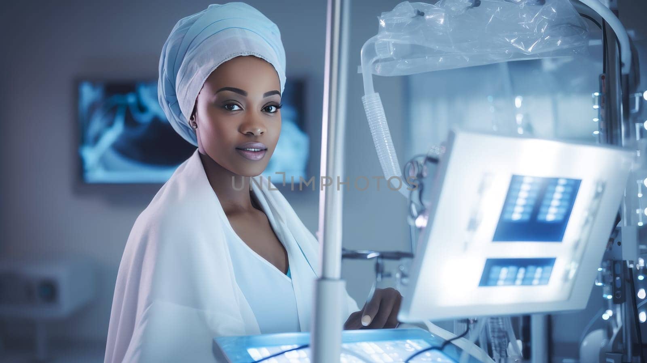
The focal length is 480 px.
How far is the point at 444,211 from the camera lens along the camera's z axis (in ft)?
1.40

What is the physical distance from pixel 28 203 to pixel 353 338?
8.35ft

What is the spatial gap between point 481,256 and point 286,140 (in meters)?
2.12

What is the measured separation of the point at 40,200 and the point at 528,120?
255 cm

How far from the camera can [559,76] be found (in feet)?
8.04

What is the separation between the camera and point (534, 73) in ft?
8.14

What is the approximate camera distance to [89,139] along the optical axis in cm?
252

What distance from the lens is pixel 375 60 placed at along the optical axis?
820mm

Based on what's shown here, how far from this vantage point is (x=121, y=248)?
2.58 meters

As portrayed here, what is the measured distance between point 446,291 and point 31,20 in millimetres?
2919

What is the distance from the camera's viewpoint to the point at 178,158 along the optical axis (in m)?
2.52

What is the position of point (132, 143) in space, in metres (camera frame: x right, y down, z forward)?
(-1.00, -0.20, 2.51)

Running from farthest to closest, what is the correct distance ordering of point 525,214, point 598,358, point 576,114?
point 576,114 → point 598,358 → point 525,214

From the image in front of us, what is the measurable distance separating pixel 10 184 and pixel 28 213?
184 millimetres

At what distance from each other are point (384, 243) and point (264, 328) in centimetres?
175

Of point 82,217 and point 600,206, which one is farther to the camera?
point 82,217

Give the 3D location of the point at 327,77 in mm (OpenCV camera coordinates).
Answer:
(4, -94, 431)

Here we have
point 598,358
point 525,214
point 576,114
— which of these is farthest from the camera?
point 576,114

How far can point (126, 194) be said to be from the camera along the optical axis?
259 centimetres

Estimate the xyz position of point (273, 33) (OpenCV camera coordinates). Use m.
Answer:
(-0.11, -0.33, 1.08)

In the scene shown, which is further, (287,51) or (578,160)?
(287,51)

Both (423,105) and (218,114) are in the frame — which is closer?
(218,114)

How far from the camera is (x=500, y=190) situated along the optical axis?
0.45 metres
